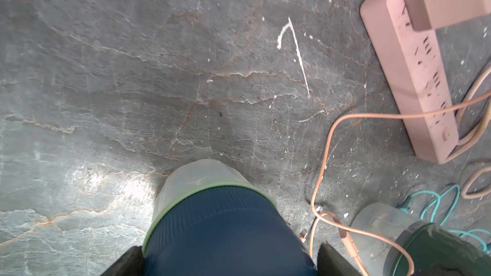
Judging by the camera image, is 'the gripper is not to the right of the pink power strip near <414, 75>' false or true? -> true
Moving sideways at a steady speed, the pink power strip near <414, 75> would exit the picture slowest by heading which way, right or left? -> left
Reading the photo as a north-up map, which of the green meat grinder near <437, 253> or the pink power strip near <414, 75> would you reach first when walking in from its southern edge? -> the green meat grinder
